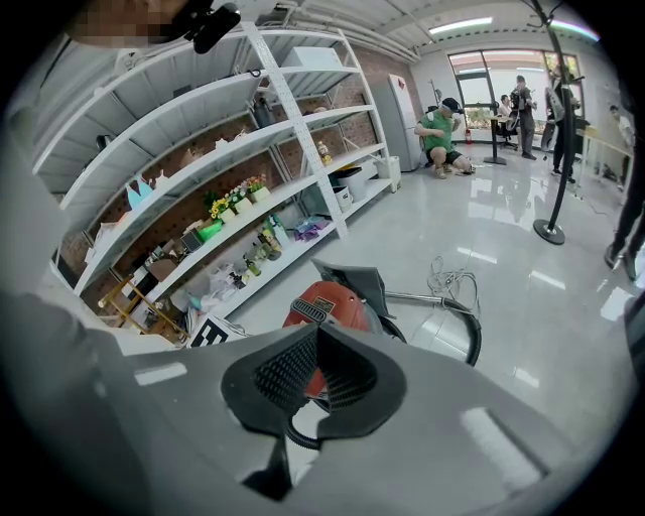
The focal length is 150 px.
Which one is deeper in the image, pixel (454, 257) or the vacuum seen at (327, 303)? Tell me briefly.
The farther one is pixel (454, 257).
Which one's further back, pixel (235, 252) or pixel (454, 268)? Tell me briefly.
My answer is pixel (235, 252).
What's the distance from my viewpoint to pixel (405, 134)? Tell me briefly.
About 162.5 cm from the camera.
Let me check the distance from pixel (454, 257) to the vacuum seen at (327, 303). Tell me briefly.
They're about 85.1 cm apart.
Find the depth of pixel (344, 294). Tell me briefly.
Somewhere near 35.3 cm.
